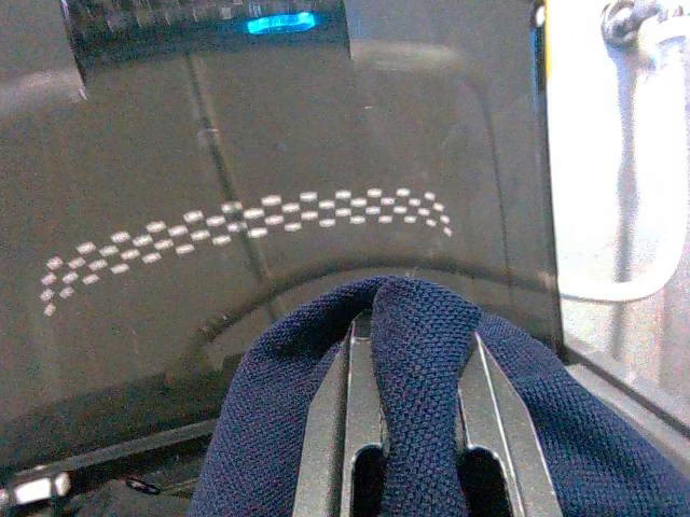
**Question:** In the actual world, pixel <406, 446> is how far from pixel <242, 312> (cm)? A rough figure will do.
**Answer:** 24 cm.

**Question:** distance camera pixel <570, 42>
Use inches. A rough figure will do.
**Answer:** 20 in.

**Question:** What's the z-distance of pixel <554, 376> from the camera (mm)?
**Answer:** 89 mm.

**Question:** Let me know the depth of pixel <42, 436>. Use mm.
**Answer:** 277 mm.

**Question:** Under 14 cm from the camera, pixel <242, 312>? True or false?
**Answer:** False.

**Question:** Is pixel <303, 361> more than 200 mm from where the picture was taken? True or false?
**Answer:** False.

